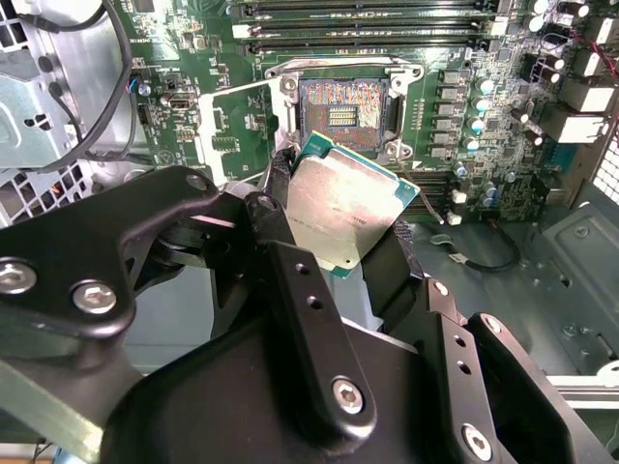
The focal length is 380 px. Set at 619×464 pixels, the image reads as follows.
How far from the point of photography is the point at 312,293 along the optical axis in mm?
82

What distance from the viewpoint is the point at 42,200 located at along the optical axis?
10.22 inches

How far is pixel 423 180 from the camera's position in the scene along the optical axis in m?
0.29

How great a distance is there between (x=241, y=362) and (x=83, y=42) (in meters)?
0.28

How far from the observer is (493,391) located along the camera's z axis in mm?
99

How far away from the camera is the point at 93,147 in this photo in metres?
0.30

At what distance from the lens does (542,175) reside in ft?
0.93

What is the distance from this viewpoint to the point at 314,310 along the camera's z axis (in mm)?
77

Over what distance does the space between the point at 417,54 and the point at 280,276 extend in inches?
8.39

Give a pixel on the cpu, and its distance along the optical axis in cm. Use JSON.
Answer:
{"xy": [340, 207], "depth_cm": 14.2}

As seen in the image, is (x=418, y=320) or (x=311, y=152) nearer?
(x=418, y=320)

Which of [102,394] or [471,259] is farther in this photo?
[471,259]

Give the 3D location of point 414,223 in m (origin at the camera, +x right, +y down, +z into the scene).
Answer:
(0.088, -0.005, 0.318)

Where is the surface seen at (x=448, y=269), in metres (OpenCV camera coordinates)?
(0.102, 0.029, 0.278)

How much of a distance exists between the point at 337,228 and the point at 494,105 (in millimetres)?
182

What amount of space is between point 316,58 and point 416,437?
22.8 cm

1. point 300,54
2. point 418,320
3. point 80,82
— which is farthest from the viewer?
point 80,82

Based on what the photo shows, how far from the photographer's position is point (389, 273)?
0.446ft
